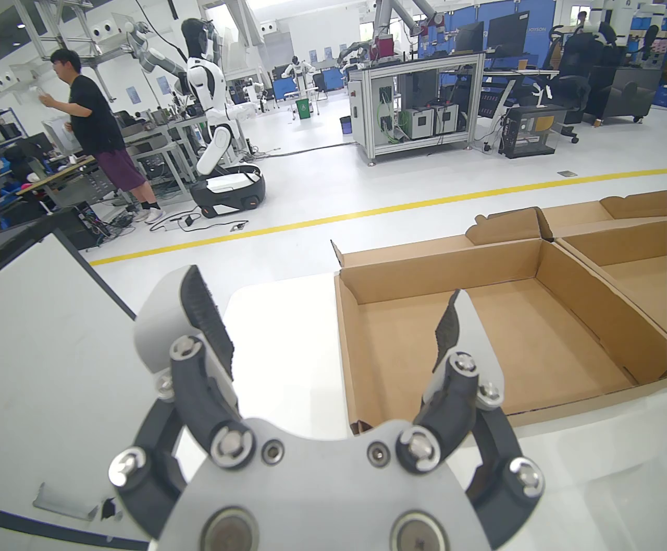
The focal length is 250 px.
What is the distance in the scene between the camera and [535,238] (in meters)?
0.360

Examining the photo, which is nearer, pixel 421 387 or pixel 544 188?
pixel 421 387

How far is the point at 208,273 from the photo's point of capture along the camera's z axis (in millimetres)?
1795

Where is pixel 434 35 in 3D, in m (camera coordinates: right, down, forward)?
(1.214, -2.714, 2.583)

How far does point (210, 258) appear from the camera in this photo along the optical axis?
1.948 metres

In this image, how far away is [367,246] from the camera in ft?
5.659

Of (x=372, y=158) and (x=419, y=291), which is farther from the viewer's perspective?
(x=372, y=158)

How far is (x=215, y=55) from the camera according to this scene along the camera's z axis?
2.072m

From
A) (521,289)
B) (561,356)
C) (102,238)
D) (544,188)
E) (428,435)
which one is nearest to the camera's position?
(428,435)

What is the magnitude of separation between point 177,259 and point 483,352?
7.643ft

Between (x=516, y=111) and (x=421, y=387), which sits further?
(x=516, y=111)

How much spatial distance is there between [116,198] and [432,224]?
4.318 metres

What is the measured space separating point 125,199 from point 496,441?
4.592 meters

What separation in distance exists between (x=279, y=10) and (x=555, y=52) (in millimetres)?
5020

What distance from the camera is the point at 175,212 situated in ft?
9.186

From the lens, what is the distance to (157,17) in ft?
11.651

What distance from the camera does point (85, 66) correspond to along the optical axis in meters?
2.676

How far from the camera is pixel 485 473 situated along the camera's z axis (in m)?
0.068

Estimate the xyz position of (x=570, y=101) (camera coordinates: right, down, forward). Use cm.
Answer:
(266.9, -193.2, 242.6)

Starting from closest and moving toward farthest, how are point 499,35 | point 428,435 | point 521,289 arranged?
point 428,435
point 521,289
point 499,35

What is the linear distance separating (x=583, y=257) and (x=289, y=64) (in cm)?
718.8

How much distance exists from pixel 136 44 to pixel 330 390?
3.756 metres

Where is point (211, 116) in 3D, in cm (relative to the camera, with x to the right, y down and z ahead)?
(-92.3, -131.4, 195.4)
